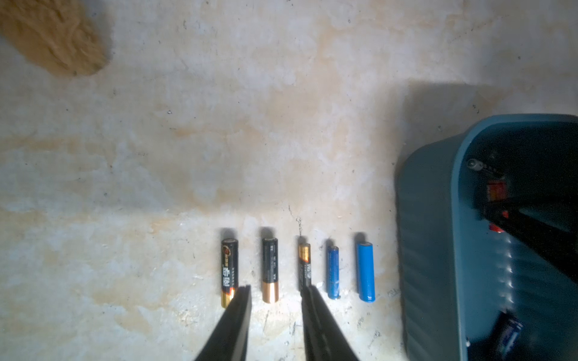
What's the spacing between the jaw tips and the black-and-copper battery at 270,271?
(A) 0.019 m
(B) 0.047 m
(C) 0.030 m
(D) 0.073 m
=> D
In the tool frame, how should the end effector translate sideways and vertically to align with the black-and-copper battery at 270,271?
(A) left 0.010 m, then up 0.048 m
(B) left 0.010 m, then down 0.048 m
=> B
